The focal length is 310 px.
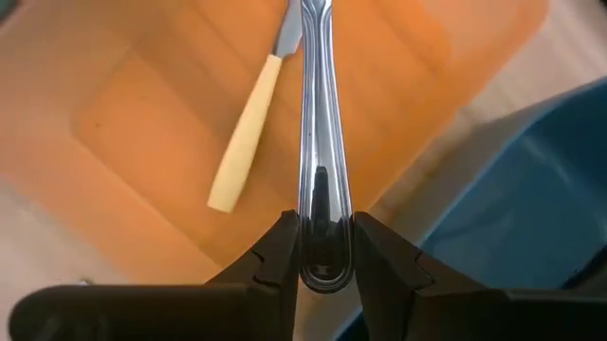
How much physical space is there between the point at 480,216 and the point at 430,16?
15.4 cm

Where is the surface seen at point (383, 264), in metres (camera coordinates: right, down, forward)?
(0.020, 0.022, 0.074)

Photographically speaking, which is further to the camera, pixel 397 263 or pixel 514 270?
pixel 514 270

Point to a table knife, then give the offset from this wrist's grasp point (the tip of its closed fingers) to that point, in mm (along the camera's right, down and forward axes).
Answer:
[323,142], offset (-2, -29, 1)

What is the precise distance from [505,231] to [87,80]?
12.79 inches

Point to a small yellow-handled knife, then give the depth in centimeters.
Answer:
[245, 139], 21.3 centimeters

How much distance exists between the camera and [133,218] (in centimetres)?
21.7

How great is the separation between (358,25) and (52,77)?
215 millimetres

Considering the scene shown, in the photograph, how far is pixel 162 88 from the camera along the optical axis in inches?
8.41

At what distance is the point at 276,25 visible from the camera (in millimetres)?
216

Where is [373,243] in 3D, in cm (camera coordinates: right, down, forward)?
(1.9, 1.9, 8.1)

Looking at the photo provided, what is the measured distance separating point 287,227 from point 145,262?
0.575ft

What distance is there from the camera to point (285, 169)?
0.221 m

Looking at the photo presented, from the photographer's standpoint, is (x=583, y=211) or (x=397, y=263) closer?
(x=397, y=263)

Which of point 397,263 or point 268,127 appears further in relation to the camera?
point 268,127

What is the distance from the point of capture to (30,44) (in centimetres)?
20.6

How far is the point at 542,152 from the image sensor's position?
0.232 metres

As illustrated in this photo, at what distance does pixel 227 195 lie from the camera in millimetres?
213

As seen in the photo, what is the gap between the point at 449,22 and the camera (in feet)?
0.731
